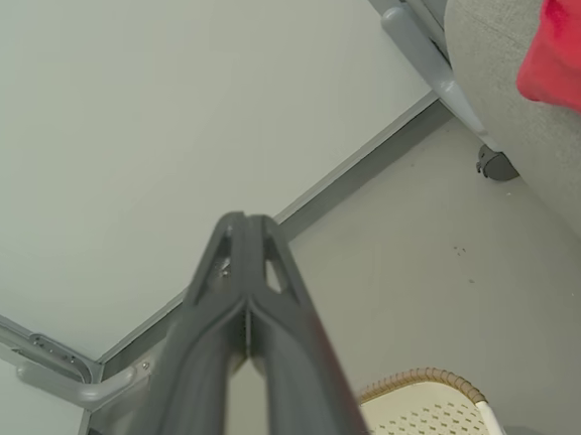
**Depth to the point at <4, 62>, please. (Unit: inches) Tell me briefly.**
The range from the camera to the point at <4, 62> is 27.9 in.

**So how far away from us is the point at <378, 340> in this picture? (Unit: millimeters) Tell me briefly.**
The point at <378, 340> appears at a camera distance of 724 mm.

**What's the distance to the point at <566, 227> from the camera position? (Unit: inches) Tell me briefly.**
In camera coordinates, the point at <566, 227> has a depth of 24.8 in.

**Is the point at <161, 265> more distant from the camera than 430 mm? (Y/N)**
Y

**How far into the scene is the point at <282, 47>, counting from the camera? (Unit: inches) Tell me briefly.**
The point at <282, 47> is at a depth of 30.0 in.

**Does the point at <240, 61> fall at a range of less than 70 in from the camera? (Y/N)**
Y

